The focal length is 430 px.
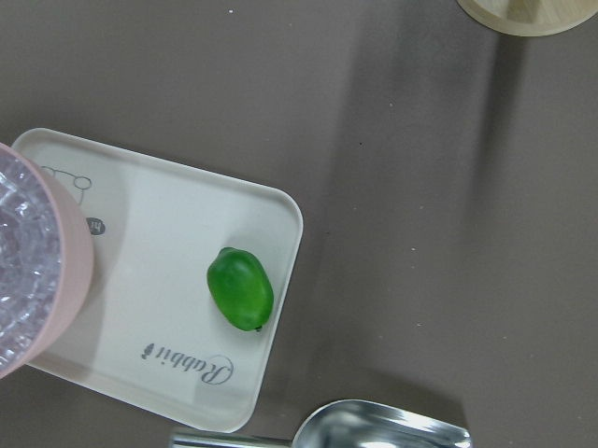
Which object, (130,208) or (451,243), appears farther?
(130,208)

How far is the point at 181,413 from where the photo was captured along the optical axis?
15.26 inches

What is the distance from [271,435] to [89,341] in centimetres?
19.2

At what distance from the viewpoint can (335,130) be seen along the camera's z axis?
0.39m

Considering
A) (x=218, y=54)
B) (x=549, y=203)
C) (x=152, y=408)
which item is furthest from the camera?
(x=218, y=54)

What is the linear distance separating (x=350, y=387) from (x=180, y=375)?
15.3cm

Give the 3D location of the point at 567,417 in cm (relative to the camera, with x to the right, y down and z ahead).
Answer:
(21.3, 15.6, 34.3)

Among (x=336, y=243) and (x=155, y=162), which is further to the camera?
(x=155, y=162)

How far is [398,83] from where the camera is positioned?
388 mm

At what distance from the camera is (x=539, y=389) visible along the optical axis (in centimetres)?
34.8

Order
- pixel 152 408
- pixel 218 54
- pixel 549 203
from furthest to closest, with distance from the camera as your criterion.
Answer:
pixel 218 54
pixel 152 408
pixel 549 203

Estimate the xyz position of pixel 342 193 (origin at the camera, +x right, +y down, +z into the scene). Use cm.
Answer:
(3.8, -2.6, 38.7)

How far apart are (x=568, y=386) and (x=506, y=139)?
0.683ft

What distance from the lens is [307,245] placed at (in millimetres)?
387

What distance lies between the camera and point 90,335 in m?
0.41

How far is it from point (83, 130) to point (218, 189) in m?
0.16

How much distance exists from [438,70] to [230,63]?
193 millimetres

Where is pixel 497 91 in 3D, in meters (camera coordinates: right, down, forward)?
(0.171, -0.113, 0.374)

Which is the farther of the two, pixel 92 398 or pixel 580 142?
pixel 92 398

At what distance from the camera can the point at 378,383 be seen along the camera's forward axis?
36.7 cm

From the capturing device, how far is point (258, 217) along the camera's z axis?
0.39 m

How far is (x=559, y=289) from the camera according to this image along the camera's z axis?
1.156ft

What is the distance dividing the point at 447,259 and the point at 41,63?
1.469 ft
